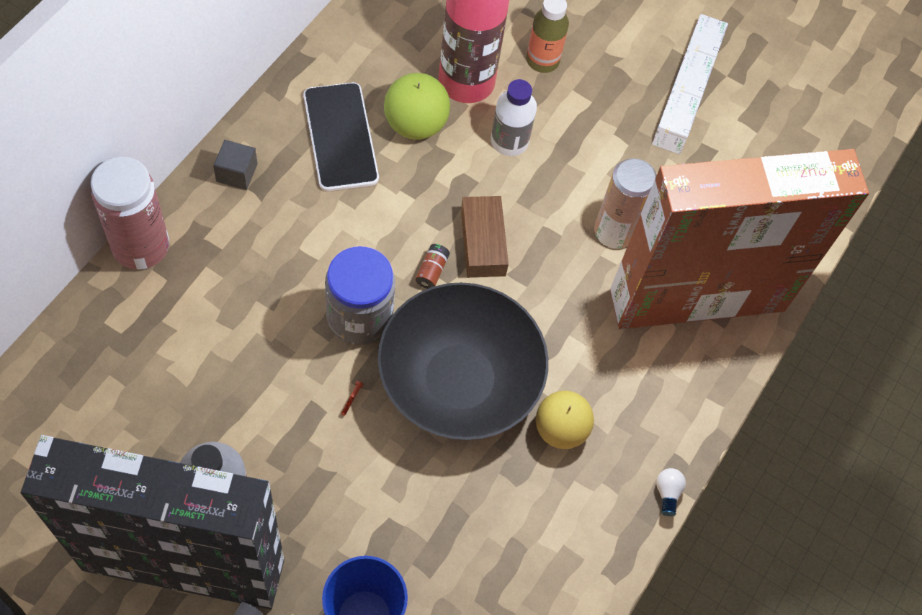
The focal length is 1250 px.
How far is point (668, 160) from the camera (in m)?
1.625
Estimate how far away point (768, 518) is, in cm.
224.7
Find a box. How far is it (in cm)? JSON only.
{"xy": [158, 521], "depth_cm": 108.7}
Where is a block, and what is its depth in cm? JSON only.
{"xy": [235, 164], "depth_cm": 152.6}
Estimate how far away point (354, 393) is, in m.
1.442
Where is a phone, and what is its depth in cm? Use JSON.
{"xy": [341, 137], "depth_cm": 159.3}
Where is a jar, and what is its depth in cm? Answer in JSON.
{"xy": [130, 212], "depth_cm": 137.9}
